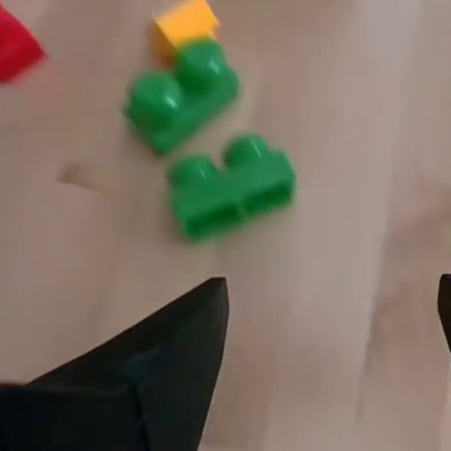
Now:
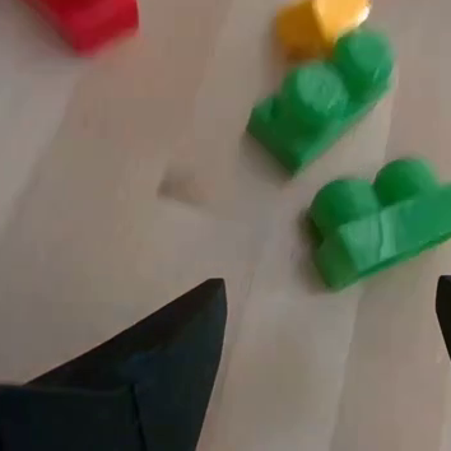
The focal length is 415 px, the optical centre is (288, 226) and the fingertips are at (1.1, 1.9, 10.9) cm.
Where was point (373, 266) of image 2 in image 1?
[217, 224]
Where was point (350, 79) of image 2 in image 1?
[191, 79]
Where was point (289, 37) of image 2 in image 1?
[159, 49]
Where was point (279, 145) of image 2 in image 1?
[146, 135]
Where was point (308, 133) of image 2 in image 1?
[160, 124]
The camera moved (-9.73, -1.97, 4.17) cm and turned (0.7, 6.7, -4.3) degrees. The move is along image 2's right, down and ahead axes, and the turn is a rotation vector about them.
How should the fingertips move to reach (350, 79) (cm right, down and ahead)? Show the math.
Match in image 1: (191, 79)
Lens distortion: small
Corrected for the turn = (191, 79) rotated by (-0.7, -6.7, 4.3) degrees = (150, 71)
Shift in x = 150 − 350 = -200 px
Pixels from centre = 150 − 288 = -138 px
Depth = (focal length × move right − pixels from centre × move ahead) ÷ shift = (415 × (-9.73) − (-138) × 4.17) ÷ (-200) = (-4037.95 − (-575.46)) ÷ (-200) = -3462.49 ÷ (-200) = 17.3 cm
Right of the camera = (x − centre x) × depth ÷ focal length = (350 − 288) × 17.3 ÷ 415 = 2.6 cm
Down from the camera = (y − centre y) × depth ÷ focal length = (79 − 226) × 17.3 ÷ 415 = -6.1 cm
From the fingertips = (right, down, depth) − fingertips = (2.6, -6.1, 17.3) − (1.1, 1.9, 10.9) = (1.5, -8.0, 6.4) cm
Would the fingertips close on that exact spot? no
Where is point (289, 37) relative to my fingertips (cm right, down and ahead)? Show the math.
Match in image 1: (159, 49)
Lens distortion: small
Corrected for the turn = (159, 49) rotated by (-0.7, -6.7, 4.3) degrees = (119, 36)
Shift in x = 119 − 289 = -170 px
Pixels from centre = 119 − 288 = -169 px
Depth = (focal length × move right − pixels from centre × move ahead) ÷ shift = (415 × (-9.73) − (-169) × 4.17) ÷ (-170) = (-4037.95 − (-704.73)) ÷ (-170) = -3333.22 ÷ (-170) = 19.6 cm
Right of the camera = (x − centre x) × depth ÷ focal length = (289 − 288) × 19.6 ÷ 415 = 0.0 cm
Down from the camera = (y − centre y) × depth ÷ focal length = (37 − 226) × 19.6 ÷ 415 = -8.9 cm
From the fingertips = (right, down, depth) − fingertips = (0.0, -8.9, 19.6) − (1.1, 1.9, 10.9) = (-1.1, -10.8, 8.7) cm
Would the fingertips close on that exact spot? no
